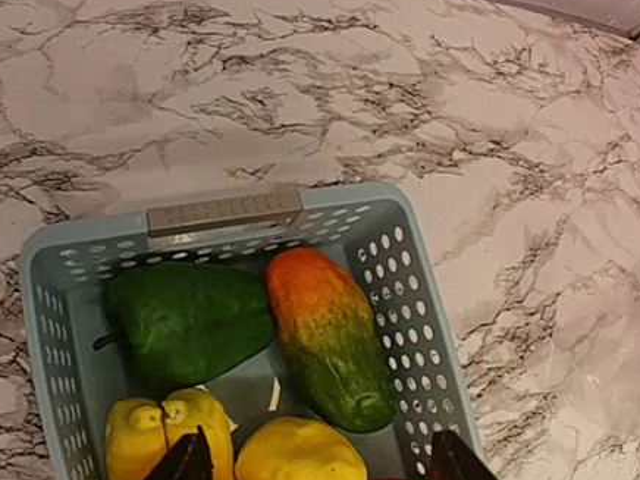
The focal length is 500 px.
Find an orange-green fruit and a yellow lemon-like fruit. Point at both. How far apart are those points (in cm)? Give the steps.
Orange-green fruit: at (332, 351), depth ≈ 26.2 cm
Yellow lemon-like fruit: at (300, 471), depth ≈ 22.2 cm
Offset across the image ≈ 5.6 cm
Depth offset = 26.2 - 22.2 = 4.0 cm
Distance = √(offset across the image² + depth offset²) = √(5.6² + 4.0²) = 6.9 cm
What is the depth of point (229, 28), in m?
0.391
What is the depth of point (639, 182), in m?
0.518
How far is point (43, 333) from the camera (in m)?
0.203
